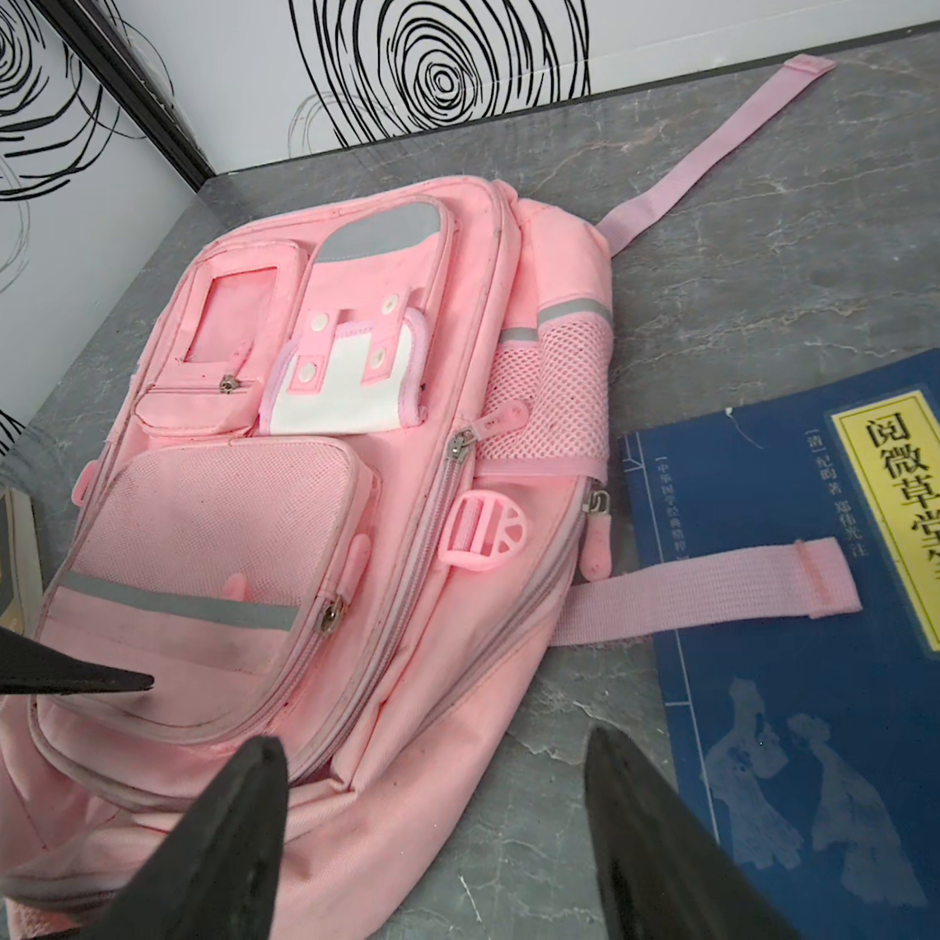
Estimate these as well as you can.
From which side should air be blown at the blue book to move it toward the photo's middle, right or left? Format: JSON
Answer:
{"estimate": "right"}
If this photo were printed mirror-reversed across a two-page spread, which page would the blue book be on, right or left? Format: JSON
Answer:
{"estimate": "left"}
